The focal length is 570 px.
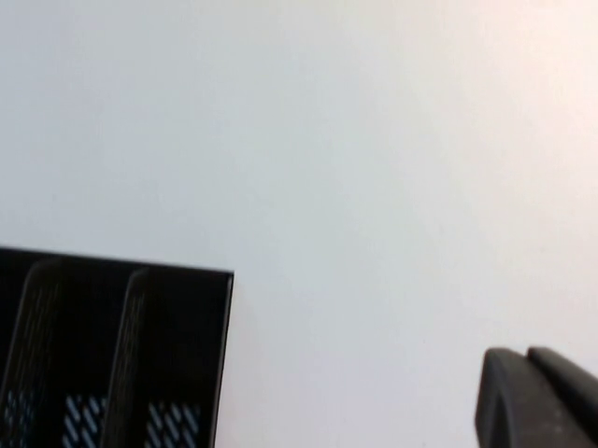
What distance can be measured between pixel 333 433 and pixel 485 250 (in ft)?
0.793

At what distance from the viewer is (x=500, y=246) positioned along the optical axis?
58.5 cm

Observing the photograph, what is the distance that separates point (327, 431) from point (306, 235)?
19.8cm

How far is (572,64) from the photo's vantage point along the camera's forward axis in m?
0.590

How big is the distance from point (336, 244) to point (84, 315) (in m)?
0.256

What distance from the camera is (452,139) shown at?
585 millimetres

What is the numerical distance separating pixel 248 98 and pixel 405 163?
0.572 feet

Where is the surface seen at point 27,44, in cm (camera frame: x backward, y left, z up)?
(-56.6, 26.7, 19.1)

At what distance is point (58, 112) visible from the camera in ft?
1.861

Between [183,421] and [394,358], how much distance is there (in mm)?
218

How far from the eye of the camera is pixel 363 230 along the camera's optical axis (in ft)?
1.897

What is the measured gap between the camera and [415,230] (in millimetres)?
581

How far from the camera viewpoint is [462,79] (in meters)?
0.585

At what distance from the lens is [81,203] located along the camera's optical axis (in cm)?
56.6

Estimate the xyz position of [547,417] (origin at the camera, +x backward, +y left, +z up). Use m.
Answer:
(-0.086, -0.038, -0.027)

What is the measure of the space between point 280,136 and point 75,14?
23.6 cm

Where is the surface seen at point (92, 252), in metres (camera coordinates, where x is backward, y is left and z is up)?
(-0.564, 0.202, -0.016)

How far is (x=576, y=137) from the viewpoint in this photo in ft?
1.935
